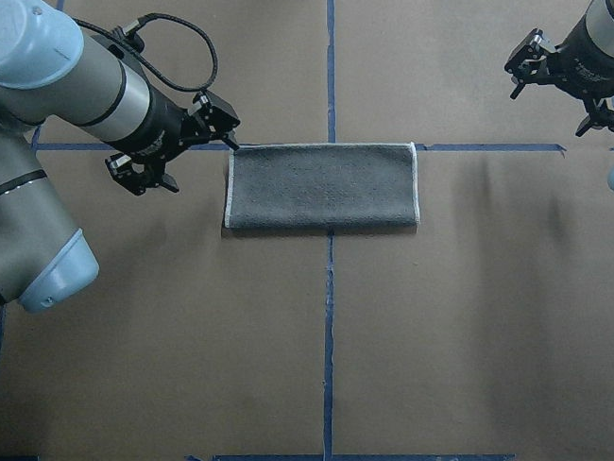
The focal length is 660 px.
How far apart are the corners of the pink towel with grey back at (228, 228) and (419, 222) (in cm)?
24.7
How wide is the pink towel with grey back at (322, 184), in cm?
11.9
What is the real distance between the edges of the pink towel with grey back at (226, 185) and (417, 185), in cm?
25.1
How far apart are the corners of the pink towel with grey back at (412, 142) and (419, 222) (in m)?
0.113
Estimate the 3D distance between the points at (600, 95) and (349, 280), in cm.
36.3
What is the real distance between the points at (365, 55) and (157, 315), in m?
0.460
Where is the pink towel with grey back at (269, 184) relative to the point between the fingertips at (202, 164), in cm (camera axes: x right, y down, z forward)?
7.7, 2.1, 5.3
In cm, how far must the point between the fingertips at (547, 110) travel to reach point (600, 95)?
9.2
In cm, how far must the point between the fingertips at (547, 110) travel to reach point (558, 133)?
9.7
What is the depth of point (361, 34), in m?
0.966
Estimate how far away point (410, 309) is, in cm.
82.0
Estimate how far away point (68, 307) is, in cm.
81.8
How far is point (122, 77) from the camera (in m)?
0.602
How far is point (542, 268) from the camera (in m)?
0.841
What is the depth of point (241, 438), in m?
0.764
